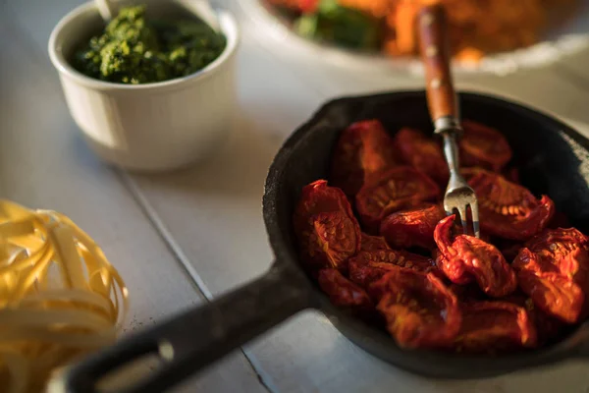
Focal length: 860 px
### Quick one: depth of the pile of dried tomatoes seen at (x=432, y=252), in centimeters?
The pile of dried tomatoes seen at (x=432, y=252) sits about 37.7 centimeters away.

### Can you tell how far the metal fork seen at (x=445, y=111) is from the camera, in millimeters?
It's about 401 millimeters away.

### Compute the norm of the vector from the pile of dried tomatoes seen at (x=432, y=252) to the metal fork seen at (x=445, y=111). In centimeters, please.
It comes to 6.9 centimeters.

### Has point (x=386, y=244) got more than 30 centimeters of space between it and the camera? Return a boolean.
true

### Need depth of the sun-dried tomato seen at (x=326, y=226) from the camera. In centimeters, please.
Close to 36.3 centimeters.

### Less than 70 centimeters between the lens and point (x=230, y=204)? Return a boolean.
true

